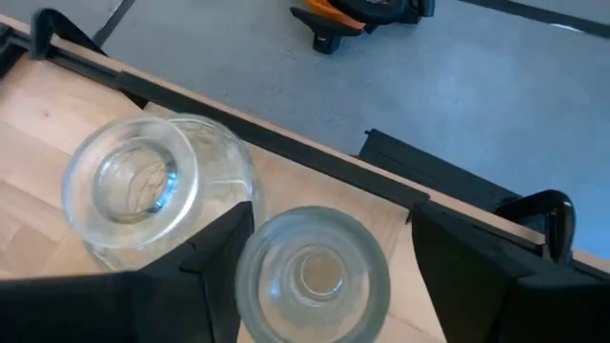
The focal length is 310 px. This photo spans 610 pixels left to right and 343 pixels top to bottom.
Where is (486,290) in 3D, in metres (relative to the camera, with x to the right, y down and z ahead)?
(0.039, 0.026, 0.066)

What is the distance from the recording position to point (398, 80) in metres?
1.305

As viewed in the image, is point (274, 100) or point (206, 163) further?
point (274, 100)

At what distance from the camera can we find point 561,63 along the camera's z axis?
4.122 feet

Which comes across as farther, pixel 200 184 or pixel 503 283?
pixel 200 184

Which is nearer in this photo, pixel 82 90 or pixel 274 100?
pixel 82 90

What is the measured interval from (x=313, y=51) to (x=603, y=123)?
1.179 metres

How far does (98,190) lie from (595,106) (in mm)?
1642

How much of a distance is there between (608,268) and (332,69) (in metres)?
1.204

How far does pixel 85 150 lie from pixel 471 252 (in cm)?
12.1

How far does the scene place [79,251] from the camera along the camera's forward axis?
0.198 meters

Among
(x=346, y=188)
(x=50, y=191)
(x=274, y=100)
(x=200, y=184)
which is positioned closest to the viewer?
(x=200, y=184)

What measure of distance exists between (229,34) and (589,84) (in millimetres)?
1540

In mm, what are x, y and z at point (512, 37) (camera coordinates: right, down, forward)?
(895, -569, 1312)

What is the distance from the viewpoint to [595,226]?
107.7 centimetres

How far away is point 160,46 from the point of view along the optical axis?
1.478m

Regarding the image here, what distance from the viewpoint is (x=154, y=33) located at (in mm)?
1505

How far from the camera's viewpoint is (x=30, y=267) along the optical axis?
0.345m

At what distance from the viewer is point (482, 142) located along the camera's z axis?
47.09 inches

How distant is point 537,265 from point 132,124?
121mm

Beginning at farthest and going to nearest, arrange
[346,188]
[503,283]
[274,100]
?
1. [274,100]
2. [346,188]
3. [503,283]

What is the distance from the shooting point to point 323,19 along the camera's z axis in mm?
1204

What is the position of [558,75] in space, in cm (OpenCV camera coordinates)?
(103.3, -38.3, 124.2)
